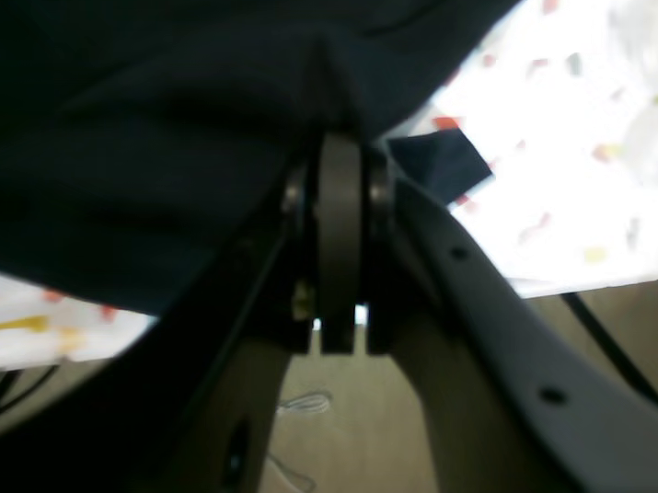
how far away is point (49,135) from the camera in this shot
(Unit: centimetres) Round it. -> Estimated at 18 centimetres.
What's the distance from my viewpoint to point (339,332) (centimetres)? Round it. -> The depth is 10 centimetres.
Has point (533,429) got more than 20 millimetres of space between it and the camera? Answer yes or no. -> yes
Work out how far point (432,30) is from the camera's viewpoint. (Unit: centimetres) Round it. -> Looks like 17 centimetres.
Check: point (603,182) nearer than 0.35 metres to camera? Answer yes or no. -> yes
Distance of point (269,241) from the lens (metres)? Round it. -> It's roughly 0.09 metres from the lens.
